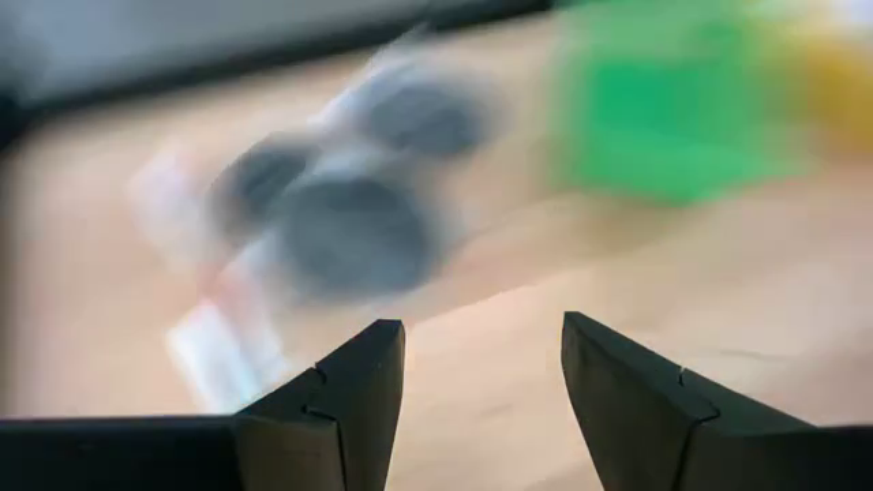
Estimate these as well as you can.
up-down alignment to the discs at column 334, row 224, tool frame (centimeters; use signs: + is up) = -2.5
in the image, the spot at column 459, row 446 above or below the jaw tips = below
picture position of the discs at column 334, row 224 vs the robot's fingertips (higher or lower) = higher
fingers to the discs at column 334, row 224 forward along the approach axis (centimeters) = 17.3
